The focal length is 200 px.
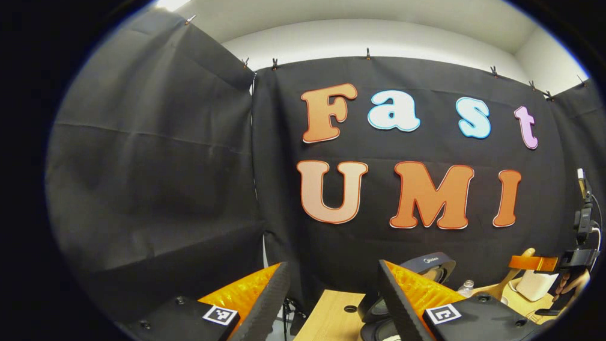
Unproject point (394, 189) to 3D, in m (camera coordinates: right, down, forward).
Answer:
(0.363, 0.082, 0.701)

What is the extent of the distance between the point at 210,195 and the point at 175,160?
0.212 meters

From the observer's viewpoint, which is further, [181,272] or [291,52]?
[291,52]

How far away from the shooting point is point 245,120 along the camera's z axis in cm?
98.3

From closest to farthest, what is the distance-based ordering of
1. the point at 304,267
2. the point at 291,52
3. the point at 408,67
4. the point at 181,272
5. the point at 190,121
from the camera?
the point at 181,272 → the point at 190,121 → the point at 408,67 → the point at 304,267 → the point at 291,52

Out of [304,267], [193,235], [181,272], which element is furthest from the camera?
[304,267]

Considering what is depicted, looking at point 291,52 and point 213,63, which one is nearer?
point 213,63

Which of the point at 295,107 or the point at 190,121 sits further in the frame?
the point at 295,107

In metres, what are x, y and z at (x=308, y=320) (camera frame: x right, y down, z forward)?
(-0.007, 0.627, 0.505)

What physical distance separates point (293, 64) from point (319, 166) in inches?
29.16

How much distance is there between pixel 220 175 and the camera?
2.519 feet

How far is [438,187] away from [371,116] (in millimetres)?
448

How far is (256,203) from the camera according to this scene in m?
0.976

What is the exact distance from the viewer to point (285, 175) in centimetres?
96.4

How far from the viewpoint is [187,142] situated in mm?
620

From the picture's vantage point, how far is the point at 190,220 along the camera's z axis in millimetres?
574

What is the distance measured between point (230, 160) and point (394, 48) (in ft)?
3.684

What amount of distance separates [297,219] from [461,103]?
40.71 inches

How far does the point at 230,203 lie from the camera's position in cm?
79.3

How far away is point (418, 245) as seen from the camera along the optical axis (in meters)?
0.630

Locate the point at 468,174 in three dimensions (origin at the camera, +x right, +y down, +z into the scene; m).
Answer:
(0.665, 0.003, 0.568)

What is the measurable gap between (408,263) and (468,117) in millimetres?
786

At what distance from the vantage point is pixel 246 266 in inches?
30.73
